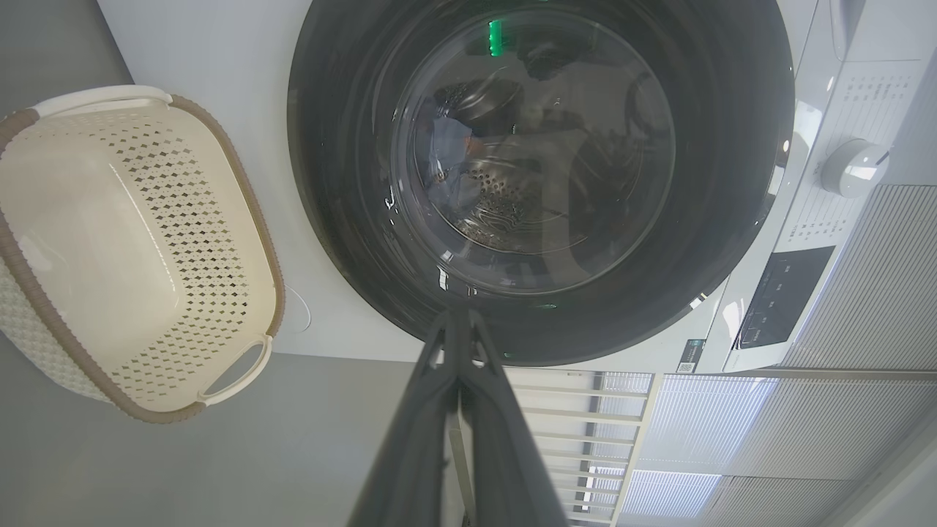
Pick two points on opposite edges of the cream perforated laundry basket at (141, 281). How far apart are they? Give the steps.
Physical size ~ 28.4 cm
Edges: (141, 86), (141, 419)
Apparent size = 419 - 86 = 333 px
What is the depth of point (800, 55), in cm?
27.9
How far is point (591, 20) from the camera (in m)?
0.303
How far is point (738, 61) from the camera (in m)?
0.264
